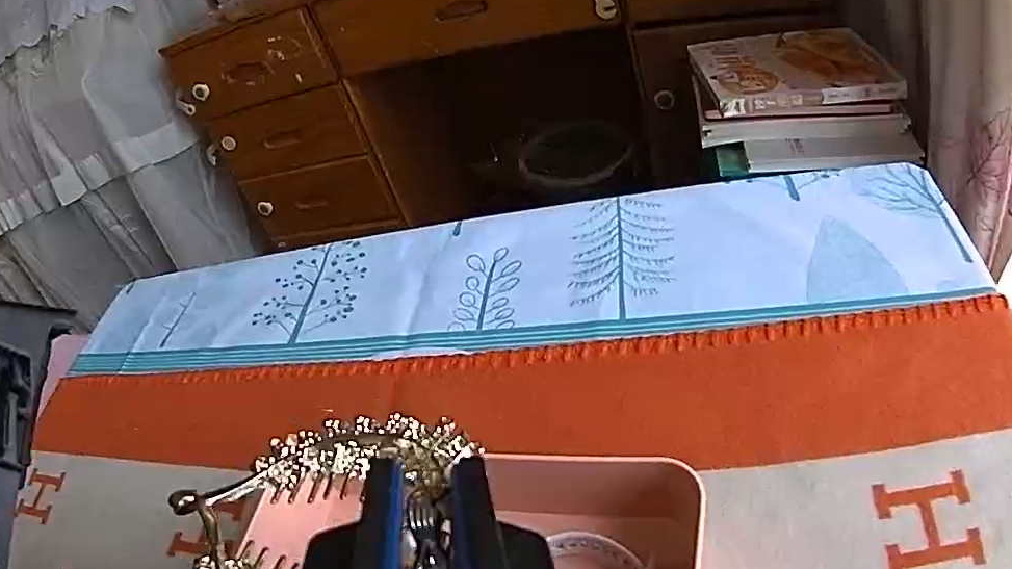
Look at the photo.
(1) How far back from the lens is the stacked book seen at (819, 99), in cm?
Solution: ~57.3 cm
